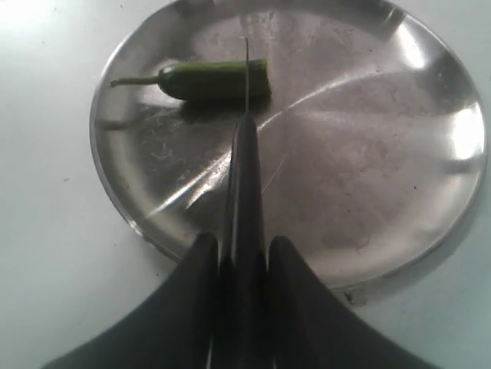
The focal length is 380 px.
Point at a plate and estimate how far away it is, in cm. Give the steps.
Location: (370, 124)
Opposite edges: (91, 143), (485, 143)
Apparent size = 485 - 91 = 394 px
Real size ≈ 26.0 cm
Distance from the camera = focal length * real size / apparent size = 380 * 26.0 / 394 = 25.1 cm
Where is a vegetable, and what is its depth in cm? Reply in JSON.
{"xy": [192, 81], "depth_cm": 25.9}
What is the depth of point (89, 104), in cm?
29.3
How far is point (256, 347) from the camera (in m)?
0.088
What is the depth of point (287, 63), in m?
0.297
